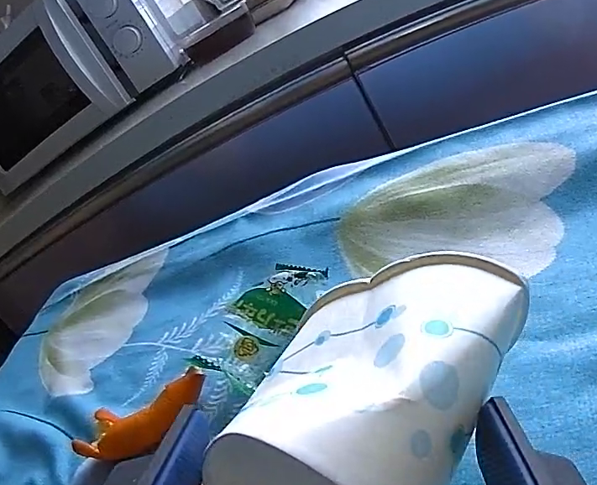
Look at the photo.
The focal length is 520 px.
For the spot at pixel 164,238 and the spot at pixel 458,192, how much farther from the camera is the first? 44.5 cm
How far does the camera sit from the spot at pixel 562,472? 8.0 cm
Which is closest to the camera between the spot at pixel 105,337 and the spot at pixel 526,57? The spot at pixel 105,337
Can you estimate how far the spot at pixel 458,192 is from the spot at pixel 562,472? 19.6 cm
